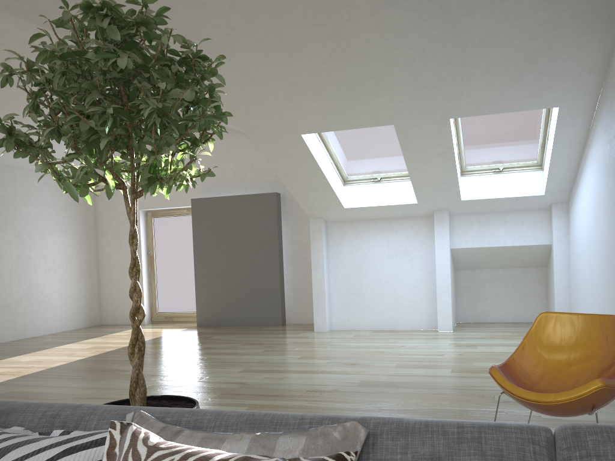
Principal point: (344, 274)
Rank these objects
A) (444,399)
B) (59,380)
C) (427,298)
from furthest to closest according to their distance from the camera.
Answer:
(427,298) > (59,380) > (444,399)

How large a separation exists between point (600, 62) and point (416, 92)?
5.31 feet

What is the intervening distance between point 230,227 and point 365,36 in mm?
5234

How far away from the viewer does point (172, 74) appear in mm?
1853

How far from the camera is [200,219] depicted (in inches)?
365

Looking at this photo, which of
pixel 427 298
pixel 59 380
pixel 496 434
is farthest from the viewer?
pixel 427 298

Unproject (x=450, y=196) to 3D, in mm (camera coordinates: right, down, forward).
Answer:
(1417, -1041, 7102)

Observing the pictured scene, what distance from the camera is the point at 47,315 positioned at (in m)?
9.06

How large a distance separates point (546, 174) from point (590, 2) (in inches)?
106

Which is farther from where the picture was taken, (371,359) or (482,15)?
(371,359)

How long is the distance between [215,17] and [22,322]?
21.4ft

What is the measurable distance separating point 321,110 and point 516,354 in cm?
349

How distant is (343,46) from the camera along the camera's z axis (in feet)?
15.2

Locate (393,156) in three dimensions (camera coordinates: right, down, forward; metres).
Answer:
(0.65, -1.54, 6.98)

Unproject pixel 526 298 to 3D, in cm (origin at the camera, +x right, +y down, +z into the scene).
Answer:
(279, 37, 818)

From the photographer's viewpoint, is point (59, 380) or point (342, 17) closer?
point (342, 17)

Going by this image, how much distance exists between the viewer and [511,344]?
6.23 metres

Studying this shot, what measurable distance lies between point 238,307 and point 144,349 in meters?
7.29

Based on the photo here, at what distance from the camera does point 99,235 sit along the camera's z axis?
10.2m

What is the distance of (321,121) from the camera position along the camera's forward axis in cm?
569

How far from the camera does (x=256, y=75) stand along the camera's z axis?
506cm

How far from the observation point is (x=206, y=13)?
14.4ft

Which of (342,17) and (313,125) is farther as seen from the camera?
(313,125)
